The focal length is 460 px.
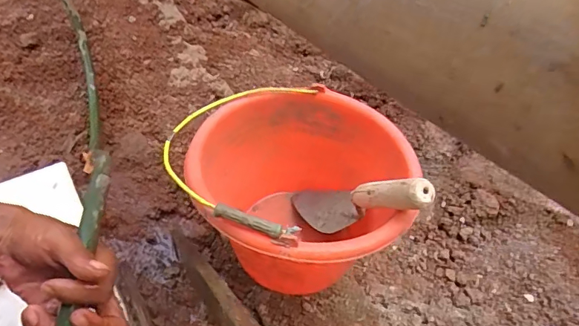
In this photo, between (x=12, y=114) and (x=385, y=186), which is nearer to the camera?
(x=385, y=186)

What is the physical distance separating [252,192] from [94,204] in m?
0.375

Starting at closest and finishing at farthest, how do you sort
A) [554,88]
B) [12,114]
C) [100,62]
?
[554,88] → [12,114] → [100,62]

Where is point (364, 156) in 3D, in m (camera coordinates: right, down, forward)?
(0.115, -0.010, 0.711)

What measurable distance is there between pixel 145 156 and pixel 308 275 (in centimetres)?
36.5

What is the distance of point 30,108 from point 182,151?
0.328 m

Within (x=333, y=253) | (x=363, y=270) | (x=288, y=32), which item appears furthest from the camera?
(x=288, y=32)

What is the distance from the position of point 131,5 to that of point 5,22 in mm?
290

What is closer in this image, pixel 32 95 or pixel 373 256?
pixel 373 256

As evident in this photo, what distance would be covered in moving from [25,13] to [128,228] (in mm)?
674

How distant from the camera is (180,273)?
27.89 inches

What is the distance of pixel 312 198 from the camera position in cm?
76.1

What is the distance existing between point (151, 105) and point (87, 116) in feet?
0.389

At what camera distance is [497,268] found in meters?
0.795

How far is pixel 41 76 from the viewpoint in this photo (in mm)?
969

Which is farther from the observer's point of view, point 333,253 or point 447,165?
point 447,165

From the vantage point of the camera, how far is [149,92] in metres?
0.940

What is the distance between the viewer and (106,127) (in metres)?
0.870

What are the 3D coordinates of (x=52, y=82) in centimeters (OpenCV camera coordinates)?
(-49.1, -16.8, 95.6)

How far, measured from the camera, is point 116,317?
375 mm

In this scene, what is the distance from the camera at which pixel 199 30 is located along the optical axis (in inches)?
42.44

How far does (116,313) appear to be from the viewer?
38.3 centimetres

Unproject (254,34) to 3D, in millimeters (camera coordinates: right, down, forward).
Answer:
(-84, -304, 1098)
